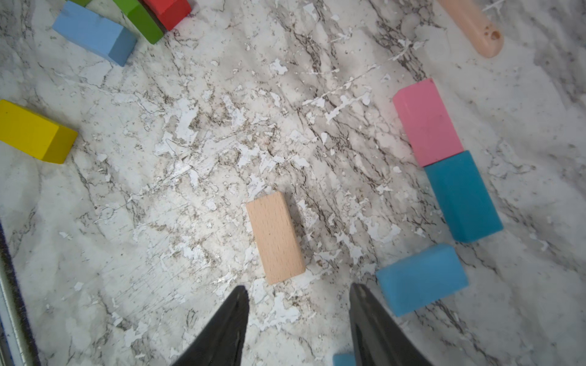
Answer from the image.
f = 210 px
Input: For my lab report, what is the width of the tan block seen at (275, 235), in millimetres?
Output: approximately 30 millimetres
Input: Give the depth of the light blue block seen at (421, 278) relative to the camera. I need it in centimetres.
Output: approximately 15 centimetres
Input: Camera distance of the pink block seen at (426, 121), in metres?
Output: approximately 0.16 metres
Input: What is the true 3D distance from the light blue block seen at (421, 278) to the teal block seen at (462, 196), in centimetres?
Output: approximately 7 centimetres
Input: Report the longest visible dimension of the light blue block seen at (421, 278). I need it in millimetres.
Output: approximately 59 millimetres
